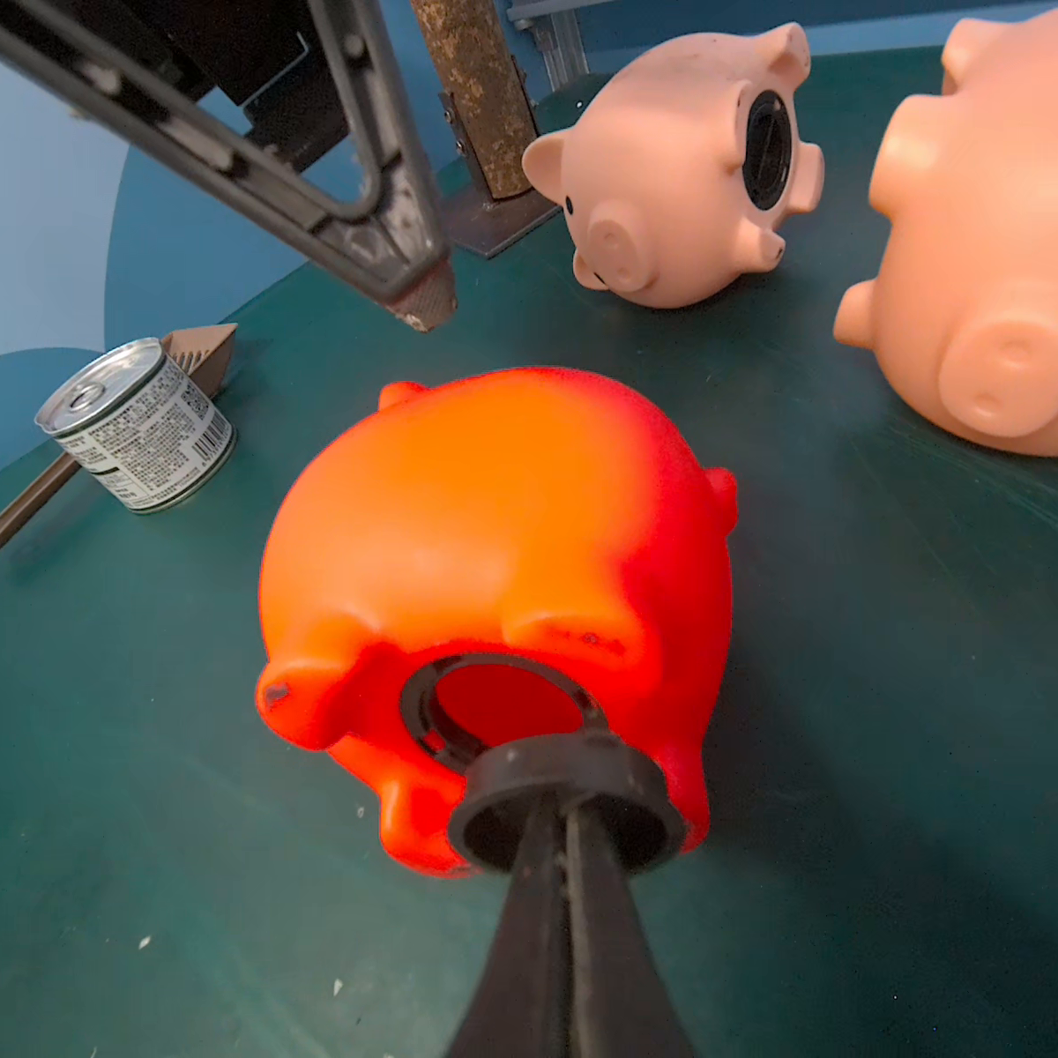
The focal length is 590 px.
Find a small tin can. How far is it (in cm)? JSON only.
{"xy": [131, 416], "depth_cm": 32.2}
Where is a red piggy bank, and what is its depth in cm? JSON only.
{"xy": [495, 597], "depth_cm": 9.2}
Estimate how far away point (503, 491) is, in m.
0.101
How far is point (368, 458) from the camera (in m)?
0.109
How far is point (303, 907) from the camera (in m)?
0.175
